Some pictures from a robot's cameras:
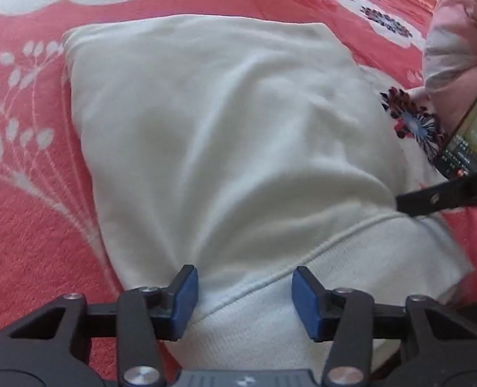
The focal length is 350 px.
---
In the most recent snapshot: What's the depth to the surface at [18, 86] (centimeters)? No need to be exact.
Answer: Around 21 cm
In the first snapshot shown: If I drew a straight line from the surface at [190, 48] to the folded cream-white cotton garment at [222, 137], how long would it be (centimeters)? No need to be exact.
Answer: Around 9 cm
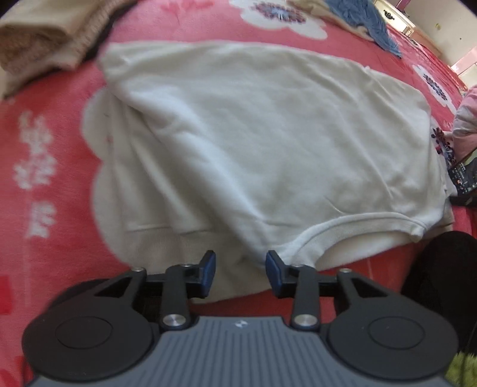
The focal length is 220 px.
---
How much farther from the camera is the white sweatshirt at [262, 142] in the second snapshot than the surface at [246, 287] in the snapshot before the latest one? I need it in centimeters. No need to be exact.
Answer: 5 cm
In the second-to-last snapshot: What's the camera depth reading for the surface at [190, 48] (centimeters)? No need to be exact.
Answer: Around 23 cm
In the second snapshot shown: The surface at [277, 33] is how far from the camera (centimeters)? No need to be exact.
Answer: Around 30 cm
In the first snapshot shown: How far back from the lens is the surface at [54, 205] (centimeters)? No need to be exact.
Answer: Around 17 cm
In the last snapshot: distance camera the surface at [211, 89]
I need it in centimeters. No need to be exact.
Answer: Around 21 cm
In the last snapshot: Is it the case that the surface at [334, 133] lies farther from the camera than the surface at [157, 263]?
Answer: Yes
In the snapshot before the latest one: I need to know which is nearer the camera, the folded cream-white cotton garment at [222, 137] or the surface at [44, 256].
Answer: The surface at [44, 256]
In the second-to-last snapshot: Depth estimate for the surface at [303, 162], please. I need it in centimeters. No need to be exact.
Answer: Around 19 cm
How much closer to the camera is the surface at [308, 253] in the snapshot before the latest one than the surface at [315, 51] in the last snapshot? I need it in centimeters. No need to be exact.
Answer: 15 cm
